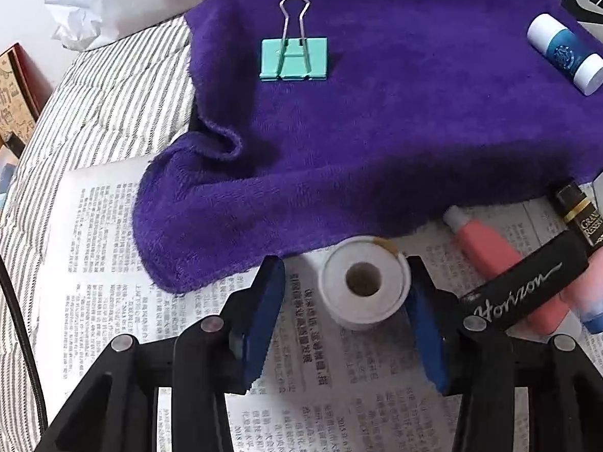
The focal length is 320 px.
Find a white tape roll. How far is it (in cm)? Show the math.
Pixel: (365, 275)
Edge pixels: (324, 303), (404, 256)
Apparent size = √((404 − 324)² + (303 − 256)²) = 93 px
Physical size ≈ 3.0 cm
Distance = focal length × physical size ÷ apparent size = 320 × 3.0 ÷ 93 = 10.3 cm
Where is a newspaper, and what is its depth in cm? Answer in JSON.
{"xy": [342, 411], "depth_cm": 9.5}
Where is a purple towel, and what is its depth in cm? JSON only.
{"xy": [437, 106], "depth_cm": 17.6}
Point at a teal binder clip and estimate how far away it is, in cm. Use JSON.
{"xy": [300, 58], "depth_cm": 18.3}
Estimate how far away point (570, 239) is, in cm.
10.4
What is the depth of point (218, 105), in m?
0.14
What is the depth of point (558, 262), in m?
0.10
